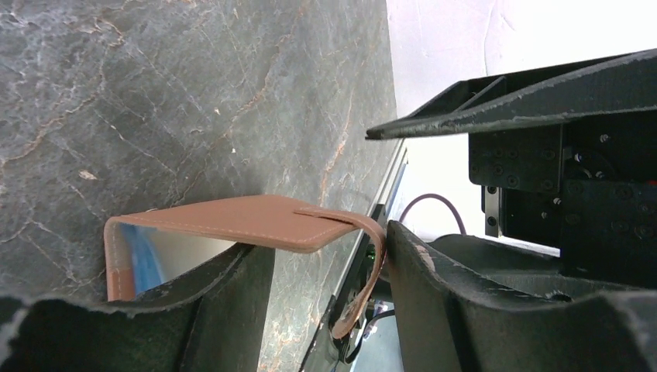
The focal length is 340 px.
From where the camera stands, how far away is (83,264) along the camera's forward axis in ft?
0.39

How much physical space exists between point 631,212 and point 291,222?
0.472 ft

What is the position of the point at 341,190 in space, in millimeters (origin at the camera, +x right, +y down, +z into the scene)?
(8, 3, 345)

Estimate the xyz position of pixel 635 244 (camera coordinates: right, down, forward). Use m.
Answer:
(0.129, 0.025, 0.142)

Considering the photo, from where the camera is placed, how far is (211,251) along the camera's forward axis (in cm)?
17.5

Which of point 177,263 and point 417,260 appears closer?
point 417,260

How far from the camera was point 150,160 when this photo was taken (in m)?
0.14

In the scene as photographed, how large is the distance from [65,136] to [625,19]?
587 mm

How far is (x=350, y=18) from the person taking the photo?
34.4 cm

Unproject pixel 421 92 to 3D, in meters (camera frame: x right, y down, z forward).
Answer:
(0.148, -0.160, 0.566)

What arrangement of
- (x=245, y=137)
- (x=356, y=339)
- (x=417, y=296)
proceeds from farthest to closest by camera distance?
(x=356, y=339) → (x=245, y=137) → (x=417, y=296)

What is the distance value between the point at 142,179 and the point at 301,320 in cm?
18.7

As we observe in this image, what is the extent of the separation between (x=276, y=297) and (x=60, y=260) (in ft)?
0.48

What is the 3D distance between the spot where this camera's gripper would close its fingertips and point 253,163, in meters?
0.08

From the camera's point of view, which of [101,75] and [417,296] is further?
[101,75]

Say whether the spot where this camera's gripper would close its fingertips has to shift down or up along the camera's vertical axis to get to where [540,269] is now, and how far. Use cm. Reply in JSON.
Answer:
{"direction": "down", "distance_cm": 2.0}

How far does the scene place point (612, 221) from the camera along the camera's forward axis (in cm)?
14.7

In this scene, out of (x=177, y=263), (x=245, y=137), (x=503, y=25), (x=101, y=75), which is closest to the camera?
(x=101, y=75)

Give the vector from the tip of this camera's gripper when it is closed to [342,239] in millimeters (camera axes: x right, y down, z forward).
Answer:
(11, 36, 204)

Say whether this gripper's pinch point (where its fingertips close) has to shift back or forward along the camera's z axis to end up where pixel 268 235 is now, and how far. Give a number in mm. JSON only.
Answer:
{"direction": "back", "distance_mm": 42}

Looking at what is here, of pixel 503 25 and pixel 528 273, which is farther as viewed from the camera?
pixel 503 25

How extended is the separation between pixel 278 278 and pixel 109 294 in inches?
4.90

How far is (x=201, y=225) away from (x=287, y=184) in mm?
132

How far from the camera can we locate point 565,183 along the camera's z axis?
16.0 cm

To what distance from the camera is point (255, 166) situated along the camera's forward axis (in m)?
0.21

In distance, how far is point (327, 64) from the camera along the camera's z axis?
0.979 feet

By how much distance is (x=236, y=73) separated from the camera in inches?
7.39
